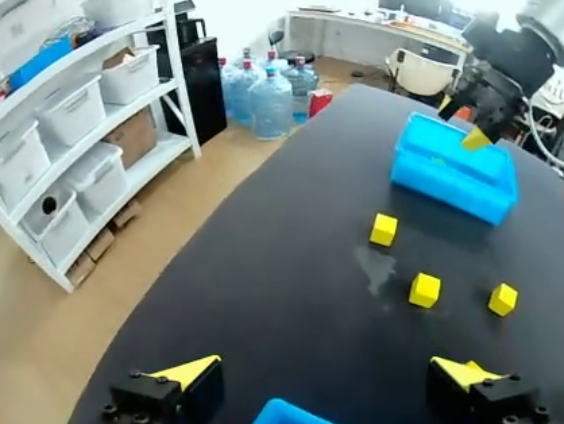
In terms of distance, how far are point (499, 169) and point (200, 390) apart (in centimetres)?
62.5

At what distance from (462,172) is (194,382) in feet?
1.959

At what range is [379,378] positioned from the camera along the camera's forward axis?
0.861ft

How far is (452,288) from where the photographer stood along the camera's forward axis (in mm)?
332

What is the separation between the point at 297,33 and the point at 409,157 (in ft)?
10.262

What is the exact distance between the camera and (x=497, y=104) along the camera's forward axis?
0.246 meters

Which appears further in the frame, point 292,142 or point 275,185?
point 292,142

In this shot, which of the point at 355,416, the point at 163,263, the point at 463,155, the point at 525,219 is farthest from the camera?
the point at 163,263

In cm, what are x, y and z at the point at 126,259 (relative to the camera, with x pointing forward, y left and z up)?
(125.6, 78.7, -20.4)

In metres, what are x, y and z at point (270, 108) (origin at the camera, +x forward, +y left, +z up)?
(1.654, 0.084, 0.630)

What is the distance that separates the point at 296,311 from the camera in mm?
327

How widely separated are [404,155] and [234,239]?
0.296m

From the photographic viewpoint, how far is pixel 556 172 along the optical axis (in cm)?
53.3

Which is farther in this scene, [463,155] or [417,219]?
[463,155]

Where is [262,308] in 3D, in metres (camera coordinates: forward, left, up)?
(0.332, 0.026, -0.116)

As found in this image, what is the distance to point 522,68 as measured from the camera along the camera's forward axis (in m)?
0.209

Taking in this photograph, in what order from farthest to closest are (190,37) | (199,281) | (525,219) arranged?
1. (190,37)
2. (525,219)
3. (199,281)

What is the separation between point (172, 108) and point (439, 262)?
5.273 ft

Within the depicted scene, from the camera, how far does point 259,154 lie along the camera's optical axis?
5.619ft

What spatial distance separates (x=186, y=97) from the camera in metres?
1.447

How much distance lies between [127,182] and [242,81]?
0.919m

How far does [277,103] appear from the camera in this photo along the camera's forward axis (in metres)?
1.628
